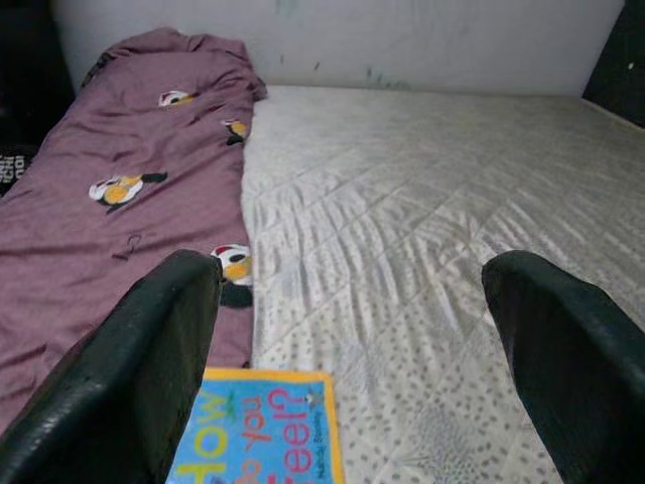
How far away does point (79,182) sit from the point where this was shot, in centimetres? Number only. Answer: 76.7
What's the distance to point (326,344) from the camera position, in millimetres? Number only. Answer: 533
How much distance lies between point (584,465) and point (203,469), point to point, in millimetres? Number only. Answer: 385
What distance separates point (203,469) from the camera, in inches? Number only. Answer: 14.8
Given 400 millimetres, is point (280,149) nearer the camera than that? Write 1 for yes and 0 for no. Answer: 0
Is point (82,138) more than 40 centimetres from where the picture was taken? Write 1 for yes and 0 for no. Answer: 1
